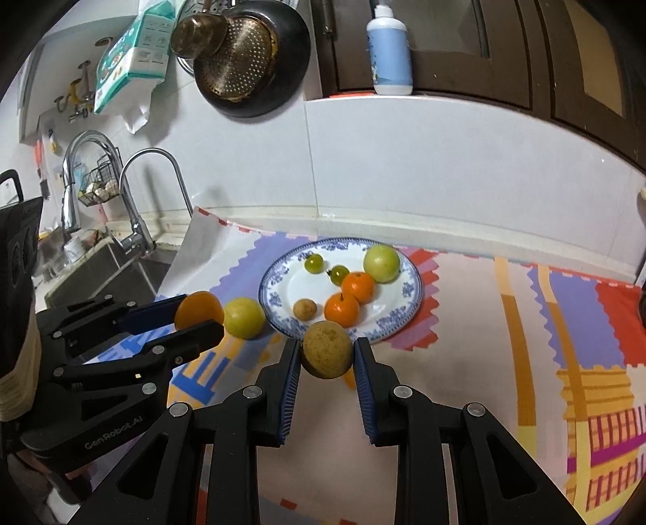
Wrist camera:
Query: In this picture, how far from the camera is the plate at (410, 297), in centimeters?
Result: 29.3 cm
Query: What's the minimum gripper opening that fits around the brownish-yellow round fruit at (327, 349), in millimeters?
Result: 24 mm
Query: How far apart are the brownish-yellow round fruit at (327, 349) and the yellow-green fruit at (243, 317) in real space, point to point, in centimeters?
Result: 17.8 cm
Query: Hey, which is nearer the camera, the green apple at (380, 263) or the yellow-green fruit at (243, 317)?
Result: the yellow-green fruit
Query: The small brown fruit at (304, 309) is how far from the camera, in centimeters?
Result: 28.2 cm
